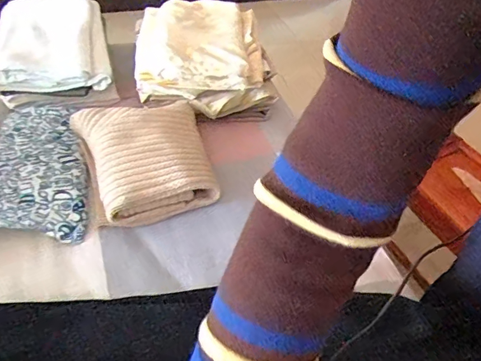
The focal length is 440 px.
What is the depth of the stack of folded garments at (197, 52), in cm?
87.9
